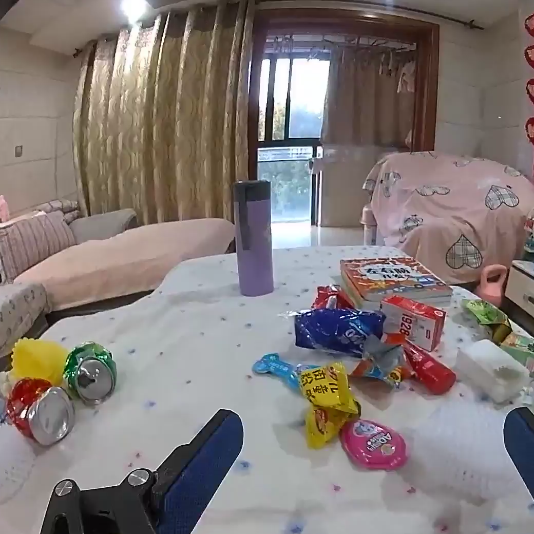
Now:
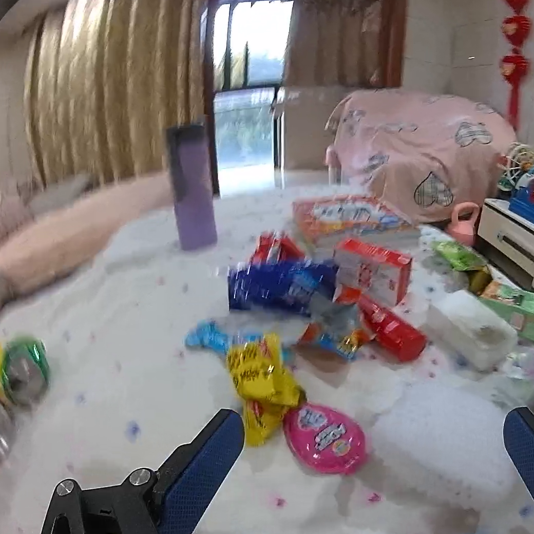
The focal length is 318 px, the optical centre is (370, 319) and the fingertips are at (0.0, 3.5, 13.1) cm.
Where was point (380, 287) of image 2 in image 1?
[418, 335]
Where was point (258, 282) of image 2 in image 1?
[320, 323]
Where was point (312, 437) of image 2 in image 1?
[365, 441]
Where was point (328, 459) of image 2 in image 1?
[377, 458]
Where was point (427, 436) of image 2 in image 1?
[454, 444]
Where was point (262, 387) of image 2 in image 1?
[330, 399]
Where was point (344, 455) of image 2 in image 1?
[389, 455]
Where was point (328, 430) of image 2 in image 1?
[378, 437]
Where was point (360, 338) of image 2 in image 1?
[402, 373]
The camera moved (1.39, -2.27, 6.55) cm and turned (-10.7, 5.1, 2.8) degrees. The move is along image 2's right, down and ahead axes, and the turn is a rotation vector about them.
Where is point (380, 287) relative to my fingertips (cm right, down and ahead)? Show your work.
Match in image 1: (418, 335)
Lens distortion: small
With the camera's turn undone = (418, 335) rotated by (10.7, -5.1, -2.8) degrees = (389, 274)
Parallax in y = 274 − 287 = -13 px
Pixels from centre = 274 − 319 = -45 px
Depth = (focal length × move down − pixels from centre × move ahead) / parallax = (318 × (-2.27) − (-45) × 6.55) / (-13) = (-721.86 − (-294.75)) / (-13) = -427.11 / (-13) = 32.9 cm
Right of the camera = (x − centre x) × depth / focal length = (380 − 370) × 32.9 / 318 = 1.0 cm
Down from the camera = (y − centre y) × depth / focal length = (287 − 319) × 32.9 / 318 = -3.3 cm
Offset = (right, down, depth) − fingertips = (1.0, -3.3, 32.9) − (0.0, 3.5, 13.1) = (1.0, -6.8, 19.8) cm
Would closing now pinch that exact spot? no
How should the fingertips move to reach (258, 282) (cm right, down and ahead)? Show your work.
Match in image 1: (320, 323)
Lens distortion: too large to triangulate
Depth ≈ 26.9 cm
Right of the camera ≈ -10.0 cm
Down from the camera ≈ -3.4 cm
Offset = (right, down, depth) − fingertips = (-10.0, -3.4, 26.9) − (0.0, 3.5, 13.1) = (-10.0, -6.9, 13.8) cm
Would closing now pinch that exact spot? no
